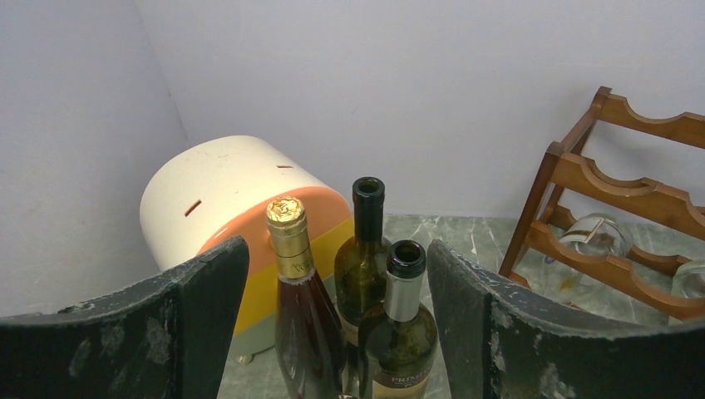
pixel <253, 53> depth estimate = 0.56 metres
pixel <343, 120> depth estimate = 0.62 metres
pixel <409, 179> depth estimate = 0.67 metres
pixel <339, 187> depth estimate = 0.70 metres
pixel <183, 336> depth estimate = 0.09 metres
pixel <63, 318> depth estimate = 0.06 metres
